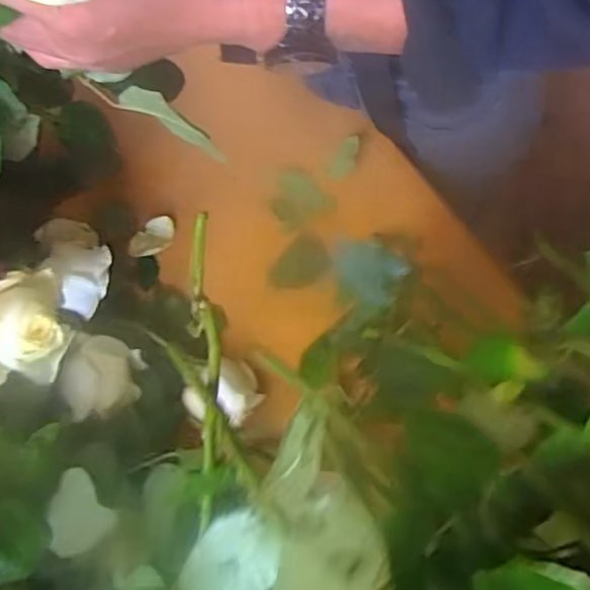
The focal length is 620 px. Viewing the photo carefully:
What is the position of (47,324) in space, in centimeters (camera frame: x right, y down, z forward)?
(-13.7, 1.0, 38.8)

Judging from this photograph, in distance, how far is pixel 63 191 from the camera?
0.55 metres

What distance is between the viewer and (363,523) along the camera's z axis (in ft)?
0.77

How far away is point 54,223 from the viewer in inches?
20.76

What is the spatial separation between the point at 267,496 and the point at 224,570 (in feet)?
0.12

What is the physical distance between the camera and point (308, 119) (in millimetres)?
545

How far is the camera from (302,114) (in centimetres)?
54.5

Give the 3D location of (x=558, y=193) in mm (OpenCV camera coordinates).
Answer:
(547, -211, 1218)

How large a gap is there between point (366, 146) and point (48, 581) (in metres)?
0.37

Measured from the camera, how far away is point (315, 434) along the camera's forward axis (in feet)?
0.85

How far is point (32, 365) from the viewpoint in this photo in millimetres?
386

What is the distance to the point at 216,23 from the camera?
0.992 ft

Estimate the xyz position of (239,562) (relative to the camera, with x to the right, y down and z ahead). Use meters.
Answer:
(-0.019, 0.099, 0.281)

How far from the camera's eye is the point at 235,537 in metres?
0.28
